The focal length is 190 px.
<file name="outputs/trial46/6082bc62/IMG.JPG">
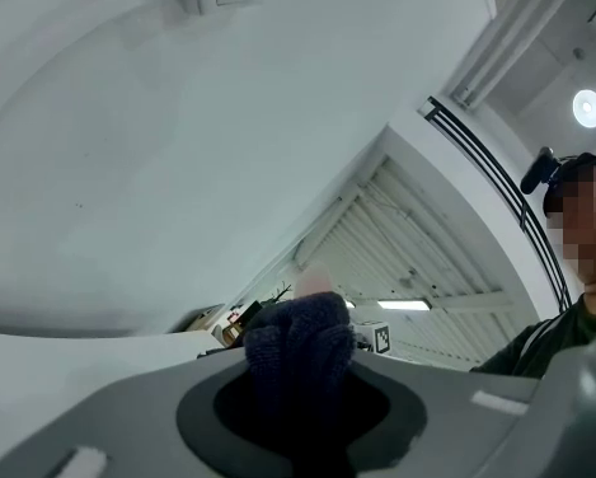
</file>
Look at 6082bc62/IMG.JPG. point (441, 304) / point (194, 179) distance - 295 centimeters
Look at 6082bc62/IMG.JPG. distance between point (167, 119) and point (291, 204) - 81 centimeters
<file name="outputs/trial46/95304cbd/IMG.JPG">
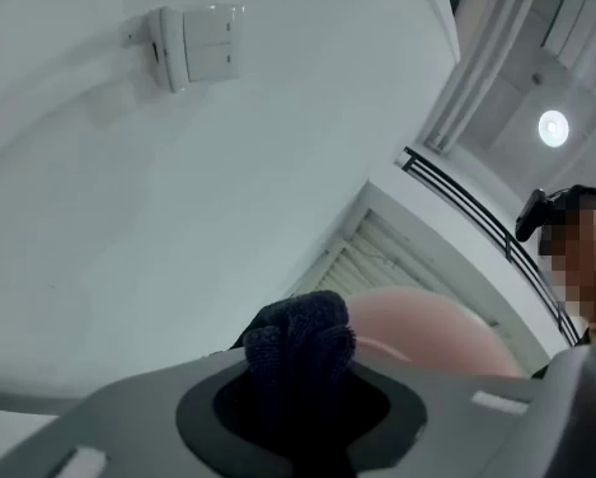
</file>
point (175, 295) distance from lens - 40 centimeters
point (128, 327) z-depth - 31 centimeters
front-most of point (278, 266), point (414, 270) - point (278, 266)
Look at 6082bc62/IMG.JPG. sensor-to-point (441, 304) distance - 214 centimeters
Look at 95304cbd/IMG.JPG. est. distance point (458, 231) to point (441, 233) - 22 centimeters
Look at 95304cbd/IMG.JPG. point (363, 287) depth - 263 centimeters
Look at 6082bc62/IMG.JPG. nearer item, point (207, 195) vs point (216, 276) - point (207, 195)
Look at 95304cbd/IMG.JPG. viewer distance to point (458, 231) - 124 centimeters
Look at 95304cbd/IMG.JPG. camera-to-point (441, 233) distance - 120 centimeters
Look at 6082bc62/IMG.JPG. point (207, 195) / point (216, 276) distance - 59 centimeters
